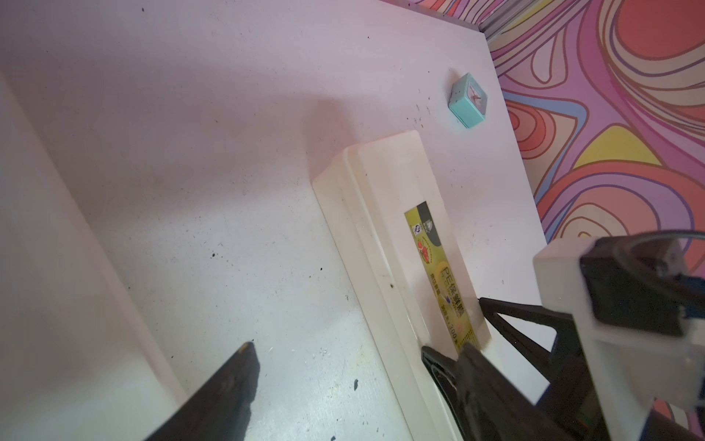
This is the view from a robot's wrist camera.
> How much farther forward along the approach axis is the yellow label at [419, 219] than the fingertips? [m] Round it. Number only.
0.13
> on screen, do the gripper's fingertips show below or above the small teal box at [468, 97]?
below
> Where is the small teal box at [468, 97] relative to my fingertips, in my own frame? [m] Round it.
right: 0.19, up: 0.07, forward: 0.37
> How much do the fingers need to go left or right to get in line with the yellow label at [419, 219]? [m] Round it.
right: 0.06
